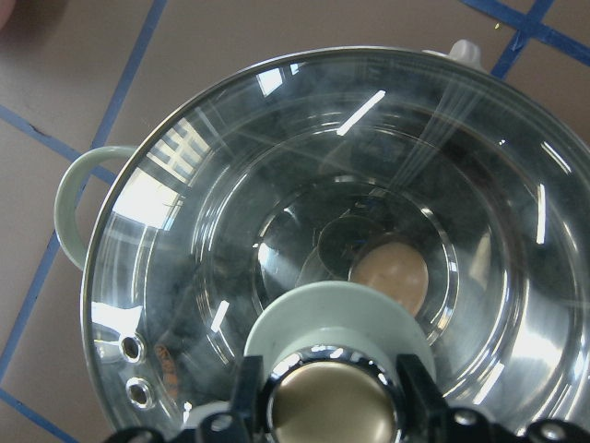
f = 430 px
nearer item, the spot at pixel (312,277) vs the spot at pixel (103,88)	spot at pixel (312,277)
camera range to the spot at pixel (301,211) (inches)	10.9
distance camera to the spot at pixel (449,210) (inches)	10.0
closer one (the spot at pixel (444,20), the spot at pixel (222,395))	spot at pixel (222,395)
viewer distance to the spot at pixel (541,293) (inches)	8.3
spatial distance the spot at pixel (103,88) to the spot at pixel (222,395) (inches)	9.9
